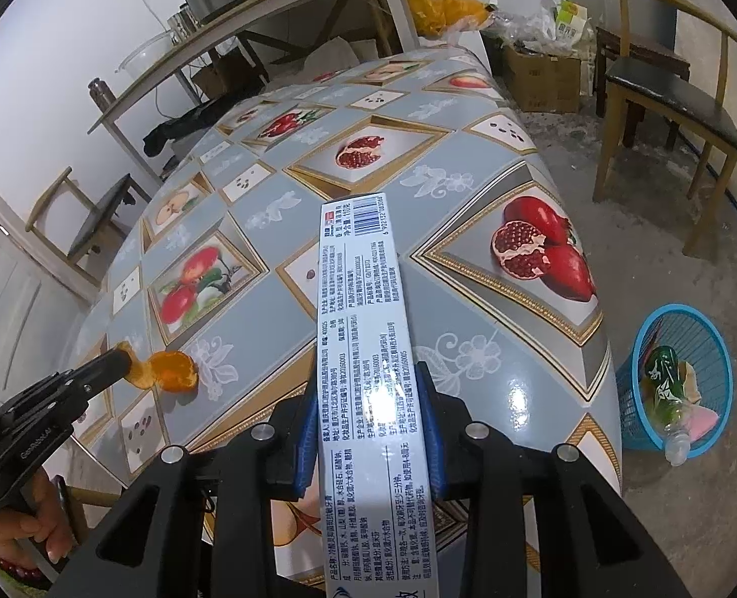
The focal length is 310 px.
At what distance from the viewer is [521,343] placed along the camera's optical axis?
139mm

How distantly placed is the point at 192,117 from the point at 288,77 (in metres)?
0.425

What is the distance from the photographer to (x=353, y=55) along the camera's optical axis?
1.012 m

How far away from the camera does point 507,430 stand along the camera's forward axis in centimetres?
12.0

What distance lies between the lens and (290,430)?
0.079 meters

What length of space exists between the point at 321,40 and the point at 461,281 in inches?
68.44

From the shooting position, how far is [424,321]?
0.541 ft

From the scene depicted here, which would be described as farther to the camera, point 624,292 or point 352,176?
point 624,292

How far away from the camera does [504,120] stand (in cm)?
25.2

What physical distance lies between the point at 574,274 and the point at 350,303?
0.435ft

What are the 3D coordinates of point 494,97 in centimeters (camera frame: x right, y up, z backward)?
(15.2, 24.2, -29.1)

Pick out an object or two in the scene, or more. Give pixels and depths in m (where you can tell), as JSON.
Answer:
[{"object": "blue trash basket", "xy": [707, 440]}, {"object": "peel", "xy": [167, 370], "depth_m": 0.178}]

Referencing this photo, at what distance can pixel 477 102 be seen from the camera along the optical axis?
28.0cm

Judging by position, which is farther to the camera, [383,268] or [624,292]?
[624,292]

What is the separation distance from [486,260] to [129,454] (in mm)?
309

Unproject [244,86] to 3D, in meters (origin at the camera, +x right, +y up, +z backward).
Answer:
(-0.524, 0.899, -1.002)

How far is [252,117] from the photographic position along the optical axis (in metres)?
0.509

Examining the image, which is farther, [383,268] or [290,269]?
[290,269]
